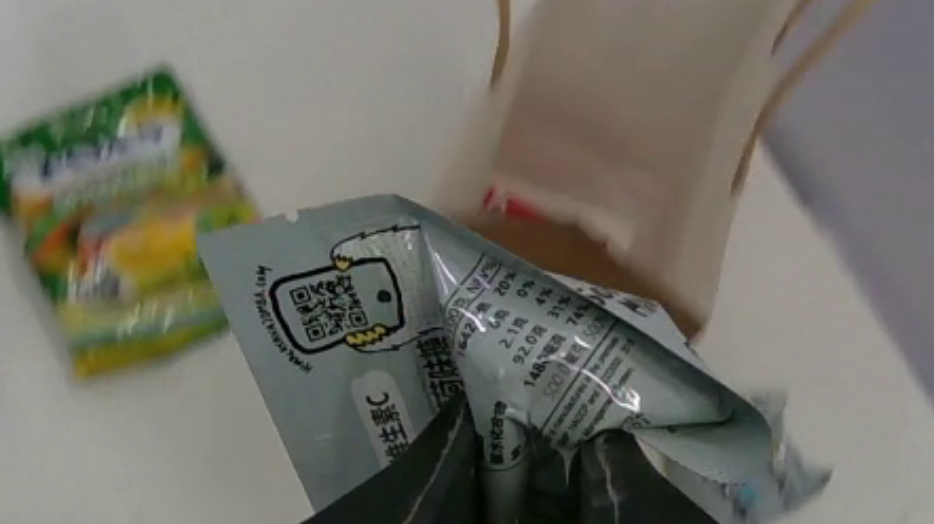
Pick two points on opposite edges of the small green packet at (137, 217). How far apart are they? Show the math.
Physical size ≈ 12.3 cm
Edges: (38, 275), (227, 167)
Apparent size = sqrt((227 - 38)^2 + (275 - 167)^2) = 218 px
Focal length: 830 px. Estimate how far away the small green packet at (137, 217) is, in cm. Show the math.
Distance from the camera = focal length * physical size / apparent size = 830 * 12.3 / 218 = 46.8 cm
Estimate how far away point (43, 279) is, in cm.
46.0
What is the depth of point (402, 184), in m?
0.570
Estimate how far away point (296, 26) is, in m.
0.609
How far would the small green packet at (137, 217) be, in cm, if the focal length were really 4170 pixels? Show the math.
Distance from the camera = focal length * physical size / apparent size = 4170 * 12.3 / 218 = 235.3 cm
